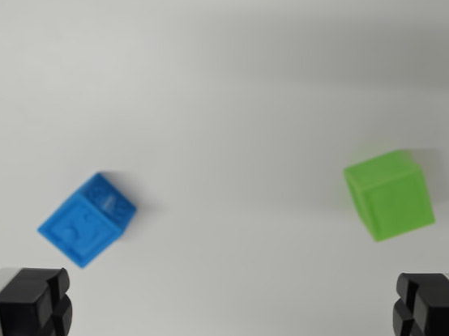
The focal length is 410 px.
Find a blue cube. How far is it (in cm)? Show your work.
Pixel: (87, 220)
Endpoints: (60, 250), (119, 191)
Apparent size = √((119 − 60)² + (250 − 191)²) = 83 px
Actual size ≈ 7.4 cm
Depth = focal length × actual size ÷ apparent size = 410 × 7.4 ÷ 83 = 36.6 cm
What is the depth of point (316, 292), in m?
0.44
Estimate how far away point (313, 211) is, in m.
0.41
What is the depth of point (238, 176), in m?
0.40
